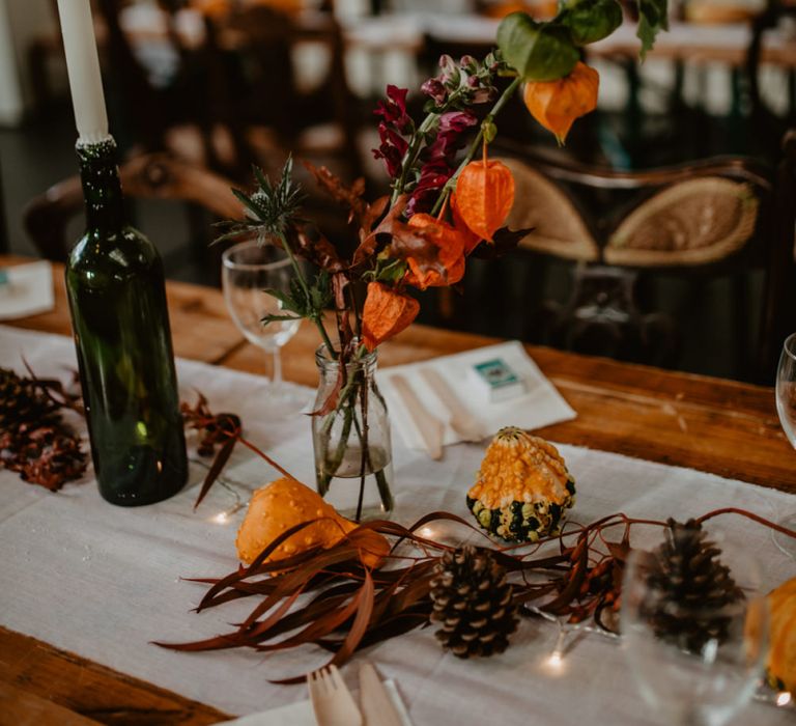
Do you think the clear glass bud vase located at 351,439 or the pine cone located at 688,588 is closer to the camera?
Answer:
The pine cone.
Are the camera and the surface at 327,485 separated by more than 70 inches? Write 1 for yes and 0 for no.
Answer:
0
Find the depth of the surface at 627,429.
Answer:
50.6 inches.
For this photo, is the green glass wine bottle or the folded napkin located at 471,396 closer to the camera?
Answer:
The green glass wine bottle.
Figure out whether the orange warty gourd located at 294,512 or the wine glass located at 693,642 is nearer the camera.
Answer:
The wine glass.
